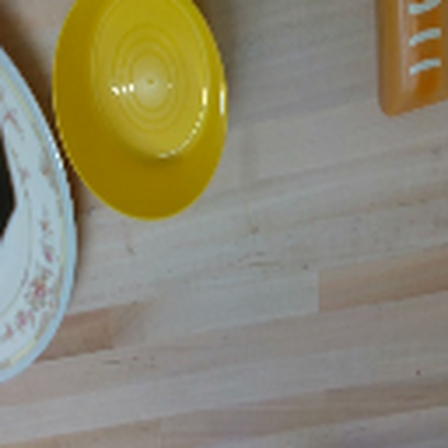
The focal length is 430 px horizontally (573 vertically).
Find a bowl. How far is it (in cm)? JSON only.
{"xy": [141, 89], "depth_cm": 33.2}
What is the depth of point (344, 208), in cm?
37.5
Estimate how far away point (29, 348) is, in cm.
40.6
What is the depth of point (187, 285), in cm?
40.0
